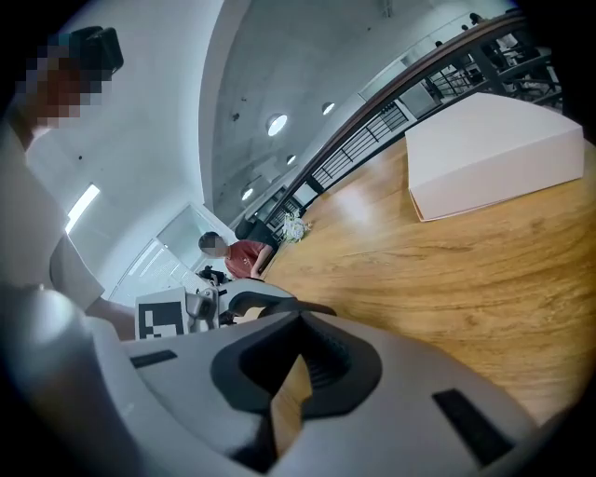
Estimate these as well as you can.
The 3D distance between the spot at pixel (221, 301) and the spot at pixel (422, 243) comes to 27 cm.
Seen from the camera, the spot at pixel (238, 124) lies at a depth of 235 cm.
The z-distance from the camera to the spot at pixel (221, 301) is 17 cm.
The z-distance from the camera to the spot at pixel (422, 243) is 14 cm.
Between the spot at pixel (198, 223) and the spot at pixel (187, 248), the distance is 61 cm.
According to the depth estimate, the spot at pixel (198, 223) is 251 cm from the camera.
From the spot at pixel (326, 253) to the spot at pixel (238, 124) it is 354 cm.
